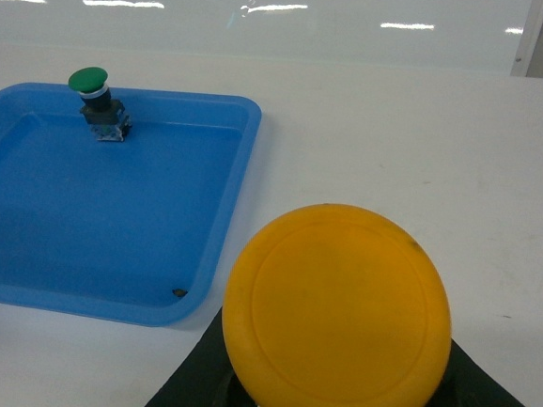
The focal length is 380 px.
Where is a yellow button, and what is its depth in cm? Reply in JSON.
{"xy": [336, 313], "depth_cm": 6.2}
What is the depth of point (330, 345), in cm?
6.0
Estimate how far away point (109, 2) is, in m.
0.545
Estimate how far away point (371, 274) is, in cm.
6.5
